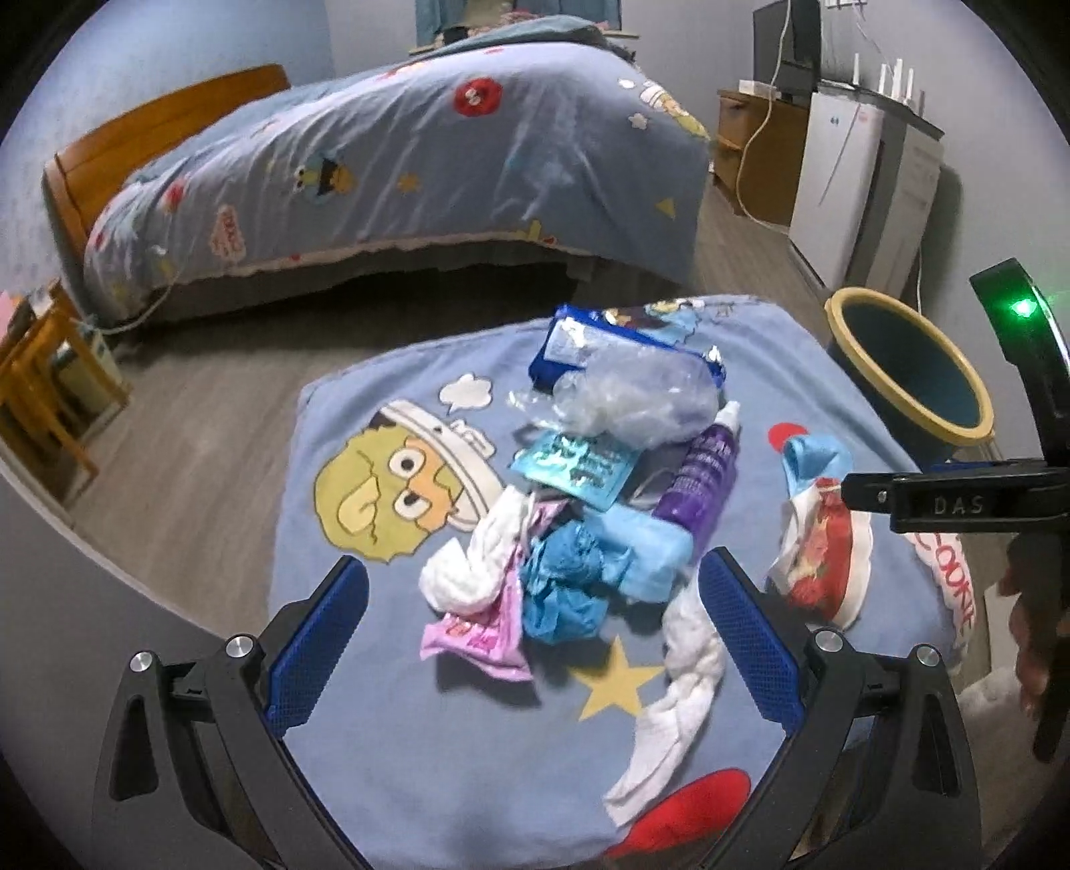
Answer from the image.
Find a blue cartoon-print cloth. Give the pixel, then the depth in centimeters.
=> column 402, row 736, 17.7cm
Where in the image do you see a teal wrapper, and how far from the camera (in centimeters)?
=> column 576, row 464, 26.3cm
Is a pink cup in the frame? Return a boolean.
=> false
Locate a blue foil packet and estimate the distance from the camera (centimeters).
=> column 576, row 334, 30.8cm
